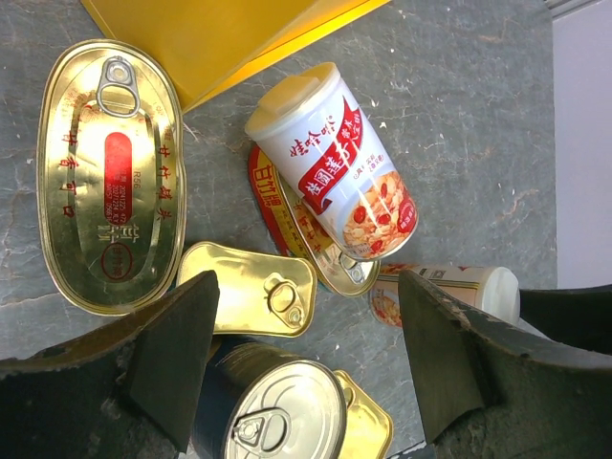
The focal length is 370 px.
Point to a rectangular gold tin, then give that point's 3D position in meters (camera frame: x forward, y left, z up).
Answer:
[251, 290], at (0.240, 0.039, -0.039)

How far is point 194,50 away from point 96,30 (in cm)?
9.5

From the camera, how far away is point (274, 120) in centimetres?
20.3

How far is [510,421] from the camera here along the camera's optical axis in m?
0.07

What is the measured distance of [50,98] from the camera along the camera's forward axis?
0.18 metres

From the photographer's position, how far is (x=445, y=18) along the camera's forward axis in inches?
19.14

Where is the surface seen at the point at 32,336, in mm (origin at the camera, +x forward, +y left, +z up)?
(207, 157, -60)

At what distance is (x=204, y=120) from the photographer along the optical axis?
274 mm

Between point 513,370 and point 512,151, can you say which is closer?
point 513,370

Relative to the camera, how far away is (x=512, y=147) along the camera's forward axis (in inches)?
23.48

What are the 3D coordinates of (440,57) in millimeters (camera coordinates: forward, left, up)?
(475, -165, 219)

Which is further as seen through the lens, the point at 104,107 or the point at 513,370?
the point at 104,107

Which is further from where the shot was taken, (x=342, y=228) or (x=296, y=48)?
(x=296, y=48)

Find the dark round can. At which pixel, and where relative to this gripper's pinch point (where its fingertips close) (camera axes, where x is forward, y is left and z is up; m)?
[277,411], offset (0.034, 0.014, -0.071)

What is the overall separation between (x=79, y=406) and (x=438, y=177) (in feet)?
1.49

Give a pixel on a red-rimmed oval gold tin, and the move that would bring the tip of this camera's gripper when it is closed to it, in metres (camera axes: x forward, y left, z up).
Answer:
(282, 215), offset (0.129, 0.019, 0.029)

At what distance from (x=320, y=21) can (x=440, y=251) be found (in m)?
0.29

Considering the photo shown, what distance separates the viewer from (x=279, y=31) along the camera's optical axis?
14.6cm

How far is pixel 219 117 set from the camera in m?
0.28

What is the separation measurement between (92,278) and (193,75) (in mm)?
120
